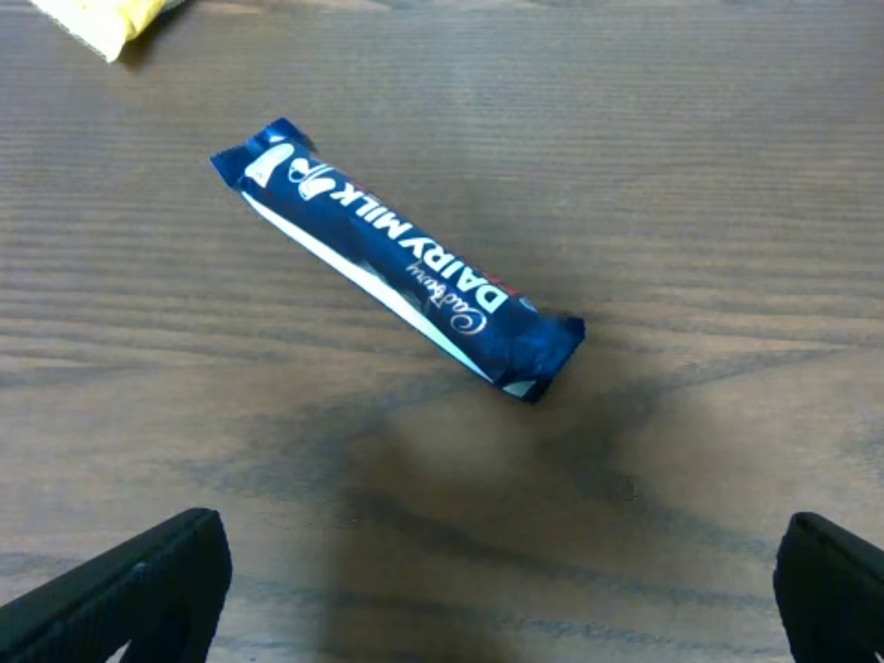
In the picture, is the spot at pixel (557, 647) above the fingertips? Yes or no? No
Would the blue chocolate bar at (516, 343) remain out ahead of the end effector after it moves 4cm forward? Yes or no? Yes
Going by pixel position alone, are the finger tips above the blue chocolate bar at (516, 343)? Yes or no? No
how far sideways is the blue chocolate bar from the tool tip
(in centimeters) right: 0.7
